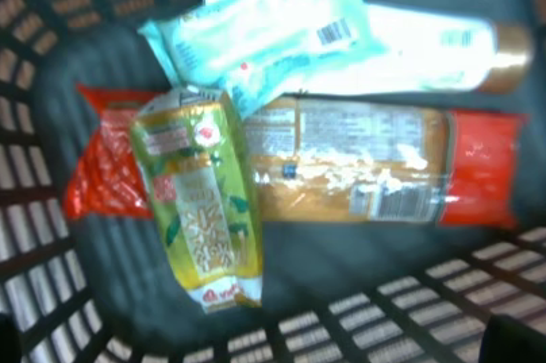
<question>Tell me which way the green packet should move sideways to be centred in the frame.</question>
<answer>right</answer>
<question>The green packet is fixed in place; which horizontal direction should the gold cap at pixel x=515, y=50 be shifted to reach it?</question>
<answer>left</answer>
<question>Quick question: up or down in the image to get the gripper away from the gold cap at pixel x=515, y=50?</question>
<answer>down</answer>
